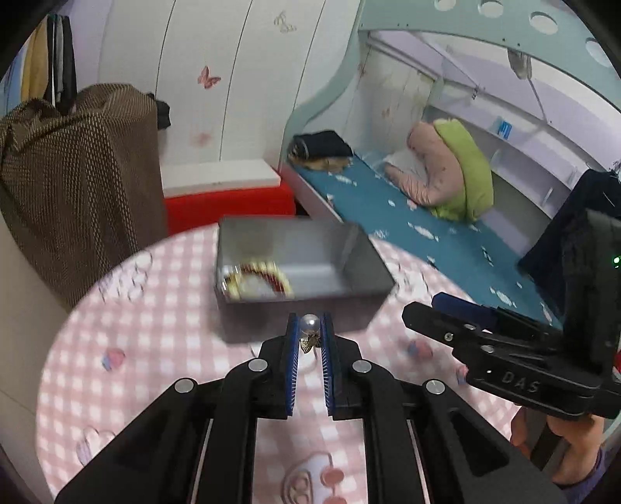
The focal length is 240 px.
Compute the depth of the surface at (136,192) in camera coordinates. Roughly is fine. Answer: 56 cm
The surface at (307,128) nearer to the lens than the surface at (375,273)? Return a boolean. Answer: false
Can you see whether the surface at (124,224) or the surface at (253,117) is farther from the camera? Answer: the surface at (253,117)
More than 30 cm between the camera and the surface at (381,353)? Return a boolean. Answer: false
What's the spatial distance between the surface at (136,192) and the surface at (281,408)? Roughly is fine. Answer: 76 cm
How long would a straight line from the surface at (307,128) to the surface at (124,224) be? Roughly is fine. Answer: 123 cm
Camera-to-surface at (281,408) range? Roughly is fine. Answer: 7 cm
